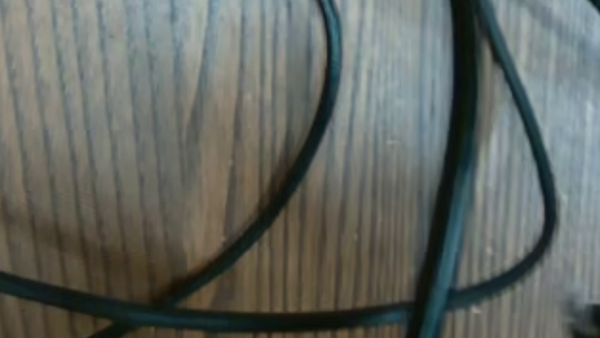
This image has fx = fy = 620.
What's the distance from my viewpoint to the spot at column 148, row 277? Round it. Roughly 8 inches
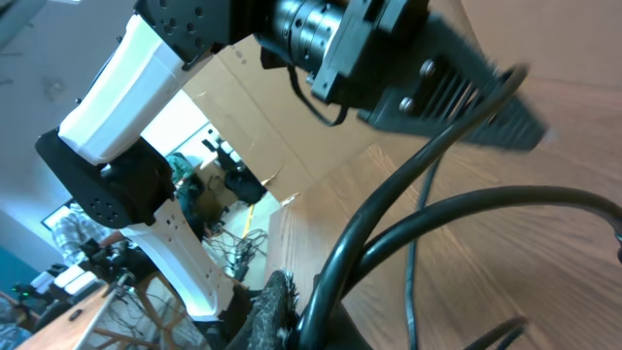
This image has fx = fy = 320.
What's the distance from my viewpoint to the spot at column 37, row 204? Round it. Roughly 167 inches
